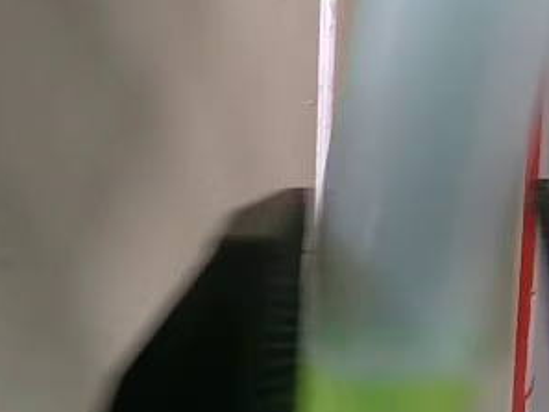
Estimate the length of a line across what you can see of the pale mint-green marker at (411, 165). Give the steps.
Physical span ≈ 2.5 cm
Opposite edges: (330, 150), (521, 186)
Apparent span = sqrt((521 - 330)^2 + (186 - 150)^2) = 194 px
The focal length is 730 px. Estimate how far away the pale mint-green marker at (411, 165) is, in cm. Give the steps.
Distance = focal length * physical span / apparent span = 730 * 2.5 / 194 = 9.4 cm
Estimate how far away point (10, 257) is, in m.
0.152
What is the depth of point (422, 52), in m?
0.088
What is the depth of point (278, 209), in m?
0.092
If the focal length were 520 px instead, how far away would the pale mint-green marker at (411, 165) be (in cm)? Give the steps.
Distance = focal length * physical span / apparent span = 520 * 2.5 / 194 = 6.7 cm
